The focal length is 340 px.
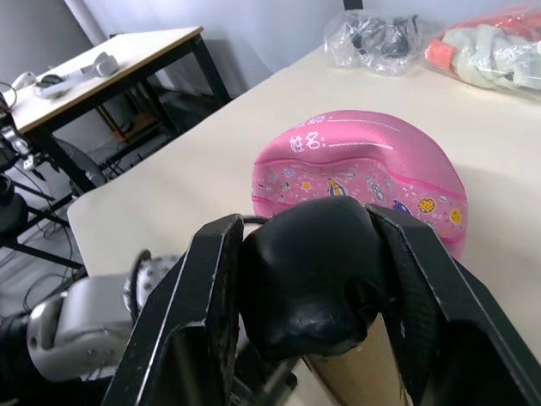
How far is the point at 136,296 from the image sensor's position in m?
0.234

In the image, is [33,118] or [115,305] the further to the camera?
[33,118]

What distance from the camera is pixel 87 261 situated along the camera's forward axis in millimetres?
522

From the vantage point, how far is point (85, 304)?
24.0 cm

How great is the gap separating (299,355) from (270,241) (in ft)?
0.085

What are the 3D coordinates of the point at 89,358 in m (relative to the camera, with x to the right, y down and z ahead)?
(-0.127, 0.110, 0.235)

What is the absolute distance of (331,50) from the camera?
70.9 centimetres

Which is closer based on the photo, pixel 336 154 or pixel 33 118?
pixel 336 154

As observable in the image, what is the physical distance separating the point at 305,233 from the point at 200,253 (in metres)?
0.024

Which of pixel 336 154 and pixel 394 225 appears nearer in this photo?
pixel 394 225

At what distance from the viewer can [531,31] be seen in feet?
1.468

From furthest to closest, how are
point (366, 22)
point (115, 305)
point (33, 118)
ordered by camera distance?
1. point (33, 118)
2. point (366, 22)
3. point (115, 305)

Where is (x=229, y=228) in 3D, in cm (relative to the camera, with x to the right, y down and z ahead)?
(-1.0, 0.6, 8.3)

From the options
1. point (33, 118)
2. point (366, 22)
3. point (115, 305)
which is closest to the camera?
point (115, 305)

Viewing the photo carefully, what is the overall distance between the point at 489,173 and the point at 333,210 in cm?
36.4

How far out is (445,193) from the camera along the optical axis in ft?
0.733

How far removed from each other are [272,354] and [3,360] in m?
0.261

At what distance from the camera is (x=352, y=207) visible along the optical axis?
85 millimetres

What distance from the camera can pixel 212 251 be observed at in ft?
0.240

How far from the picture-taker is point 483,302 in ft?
0.197

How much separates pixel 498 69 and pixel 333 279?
1.643 ft

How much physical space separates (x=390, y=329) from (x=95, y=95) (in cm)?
141.1

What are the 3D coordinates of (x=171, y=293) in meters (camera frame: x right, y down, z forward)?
(-0.019, 0.017, 0.064)
